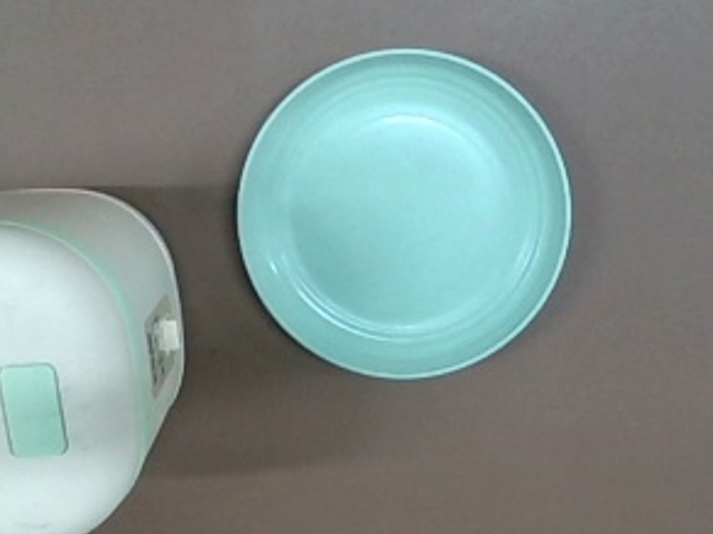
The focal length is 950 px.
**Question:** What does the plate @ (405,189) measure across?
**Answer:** About 19.8cm

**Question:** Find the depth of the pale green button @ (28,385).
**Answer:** About 42.3cm

